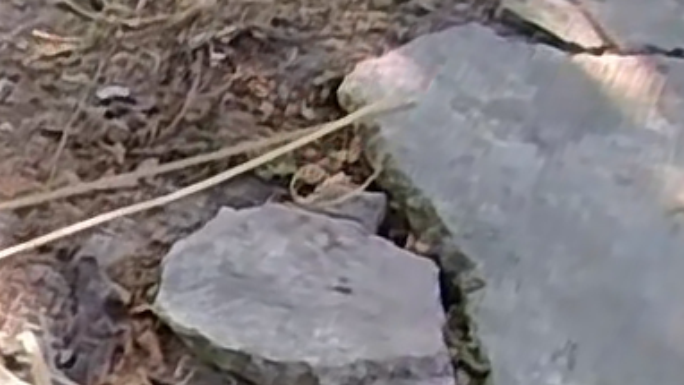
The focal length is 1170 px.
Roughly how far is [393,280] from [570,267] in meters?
0.140

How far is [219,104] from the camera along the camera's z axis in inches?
39.85

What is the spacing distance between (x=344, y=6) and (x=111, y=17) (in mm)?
233

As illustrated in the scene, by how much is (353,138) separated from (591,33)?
0.322 meters

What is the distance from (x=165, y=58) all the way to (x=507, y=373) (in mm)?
459

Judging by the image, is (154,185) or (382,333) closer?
(382,333)

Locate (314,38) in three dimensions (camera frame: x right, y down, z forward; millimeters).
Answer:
(-26, -142, 1085)

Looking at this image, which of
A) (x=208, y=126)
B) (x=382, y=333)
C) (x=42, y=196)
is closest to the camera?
(x=382, y=333)

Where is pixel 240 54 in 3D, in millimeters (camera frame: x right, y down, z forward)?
(-91, -124, 1052)

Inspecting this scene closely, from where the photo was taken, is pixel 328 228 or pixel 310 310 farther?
pixel 328 228

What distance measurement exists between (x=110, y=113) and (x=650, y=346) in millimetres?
488

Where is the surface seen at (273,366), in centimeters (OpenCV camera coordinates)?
(-4.4, 11.1, 75.0)

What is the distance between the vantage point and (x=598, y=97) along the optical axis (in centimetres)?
109.0

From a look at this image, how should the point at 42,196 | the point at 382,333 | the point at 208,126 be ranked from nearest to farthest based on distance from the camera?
the point at 382,333, the point at 42,196, the point at 208,126

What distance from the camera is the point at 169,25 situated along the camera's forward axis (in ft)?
3.710

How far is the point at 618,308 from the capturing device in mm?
885

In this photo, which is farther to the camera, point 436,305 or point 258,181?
point 258,181

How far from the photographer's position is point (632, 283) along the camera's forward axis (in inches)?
35.79

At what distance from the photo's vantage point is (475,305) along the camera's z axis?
2.801 ft

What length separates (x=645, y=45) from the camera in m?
1.180

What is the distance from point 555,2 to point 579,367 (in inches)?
18.52

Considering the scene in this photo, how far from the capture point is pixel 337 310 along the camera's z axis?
814 mm

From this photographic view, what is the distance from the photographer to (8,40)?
117.6 cm
